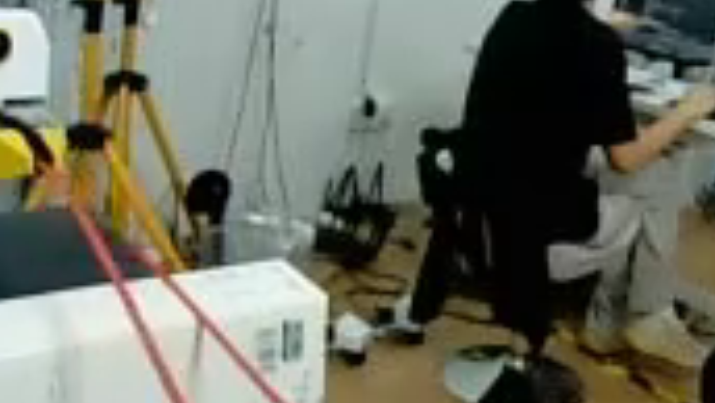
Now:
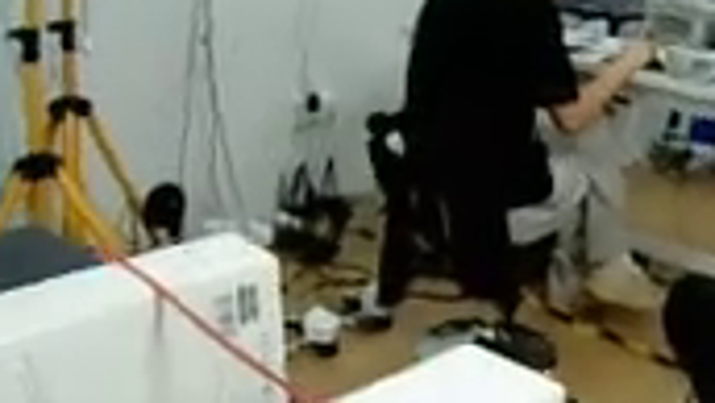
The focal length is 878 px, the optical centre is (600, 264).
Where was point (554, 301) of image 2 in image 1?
[588, 339]
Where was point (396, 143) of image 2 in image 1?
[446, 161]
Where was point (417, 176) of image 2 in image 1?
[464, 197]
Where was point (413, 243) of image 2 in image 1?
[454, 263]
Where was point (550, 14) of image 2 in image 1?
[617, 51]
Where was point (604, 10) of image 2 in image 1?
[671, 52]
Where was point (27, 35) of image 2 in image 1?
[91, 4]
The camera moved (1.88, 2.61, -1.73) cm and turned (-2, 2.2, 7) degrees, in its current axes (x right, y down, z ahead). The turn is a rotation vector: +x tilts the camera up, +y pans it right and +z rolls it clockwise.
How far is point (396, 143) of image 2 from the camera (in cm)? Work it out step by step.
Match in image 1: (446, 161)
Lens distortion: small
With the camera's turn undone = (446, 161) rotated by (2, -2.2, -7) degrees = (397, 151)
Parallax in y = 151 - 143 = 8 px, too small to triangulate
Depth: about 182.2 cm
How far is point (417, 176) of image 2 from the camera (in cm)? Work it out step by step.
Match in image 1: (464, 197)
Lens distortion: small
With the camera's turn undone = (464, 197) rotated by (2, -2.2, -7) degrees = (420, 185)
Parallax in y = 185 - 176 = 9 px, too small to triangulate
Depth: about 186.3 cm
